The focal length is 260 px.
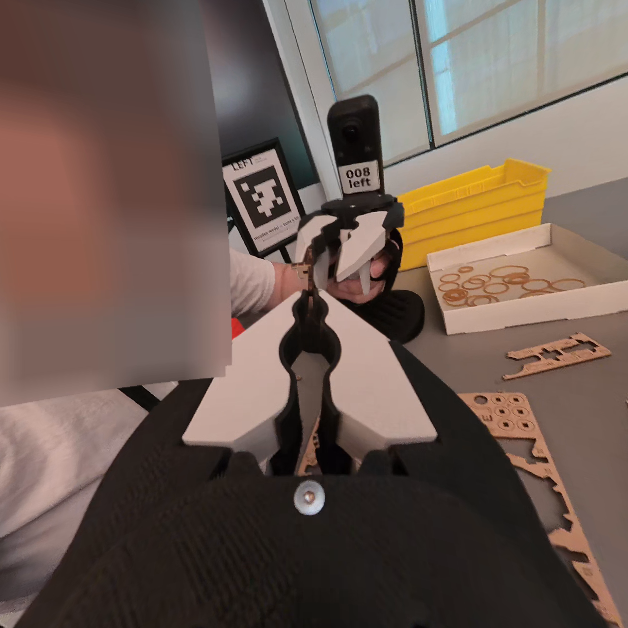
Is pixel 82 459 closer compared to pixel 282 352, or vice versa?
pixel 282 352

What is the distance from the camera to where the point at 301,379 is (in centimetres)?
34.0

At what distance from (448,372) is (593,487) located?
121mm

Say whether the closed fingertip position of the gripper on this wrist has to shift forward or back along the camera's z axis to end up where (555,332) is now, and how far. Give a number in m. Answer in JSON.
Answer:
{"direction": "forward", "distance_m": 0.106}

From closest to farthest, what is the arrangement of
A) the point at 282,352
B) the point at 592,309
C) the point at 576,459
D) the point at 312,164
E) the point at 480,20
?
the point at 282,352
the point at 576,459
the point at 592,309
the point at 312,164
the point at 480,20

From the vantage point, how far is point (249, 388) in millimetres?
78

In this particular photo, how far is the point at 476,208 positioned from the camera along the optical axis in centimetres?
40.4

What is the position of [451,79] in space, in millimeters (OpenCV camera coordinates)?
(1098, -1878, 2109)

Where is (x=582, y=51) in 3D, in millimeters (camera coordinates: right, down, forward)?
(1857, -1812, 1821)

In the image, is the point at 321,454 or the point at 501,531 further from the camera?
the point at 321,454

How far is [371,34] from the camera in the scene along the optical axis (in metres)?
2.133

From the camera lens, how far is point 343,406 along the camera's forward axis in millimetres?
72

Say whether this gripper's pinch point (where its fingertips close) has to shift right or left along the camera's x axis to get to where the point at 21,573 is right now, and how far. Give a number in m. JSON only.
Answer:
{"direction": "left", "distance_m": 0.255}

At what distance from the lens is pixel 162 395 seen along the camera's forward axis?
352 millimetres

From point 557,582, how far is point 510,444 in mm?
188

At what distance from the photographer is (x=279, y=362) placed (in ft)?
0.283

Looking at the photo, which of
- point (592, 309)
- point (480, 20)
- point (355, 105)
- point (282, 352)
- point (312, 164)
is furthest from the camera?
point (480, 20)

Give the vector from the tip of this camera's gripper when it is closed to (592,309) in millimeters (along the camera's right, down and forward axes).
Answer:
(271, 9, 102)

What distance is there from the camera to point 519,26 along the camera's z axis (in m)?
1.859

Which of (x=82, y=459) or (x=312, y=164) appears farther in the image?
(x=312, y=164)

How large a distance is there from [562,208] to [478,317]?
1.280ft

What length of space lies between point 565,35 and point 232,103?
2.361m

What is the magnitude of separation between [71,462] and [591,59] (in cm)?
327.5

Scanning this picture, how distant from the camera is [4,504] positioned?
0.216 meters

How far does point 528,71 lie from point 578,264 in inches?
105.83

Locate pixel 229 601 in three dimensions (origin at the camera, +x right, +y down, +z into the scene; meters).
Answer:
(-0.012, 0.042, 0.039)

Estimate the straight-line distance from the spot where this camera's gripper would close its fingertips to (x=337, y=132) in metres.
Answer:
0.177
